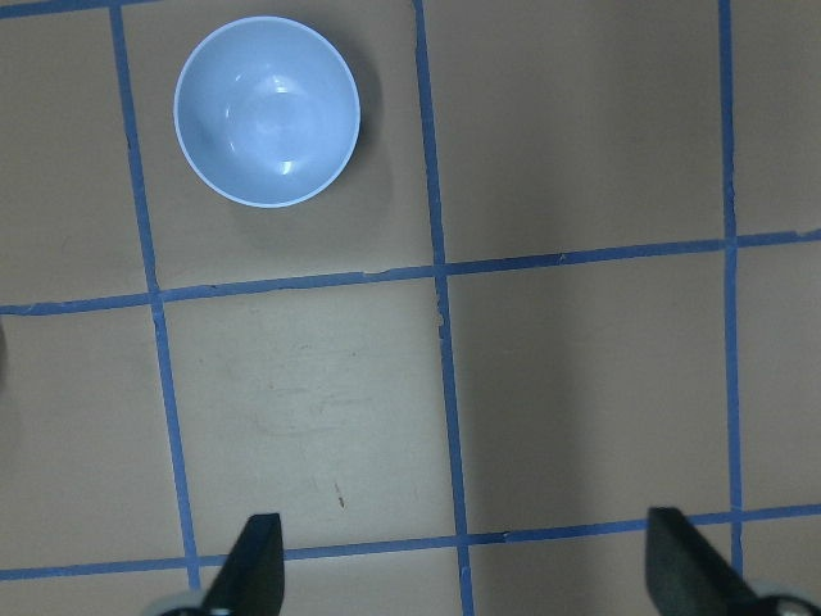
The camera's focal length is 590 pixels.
The blue bowl at (x=267, y=111) sits 16 in from the gripper's fingertips.
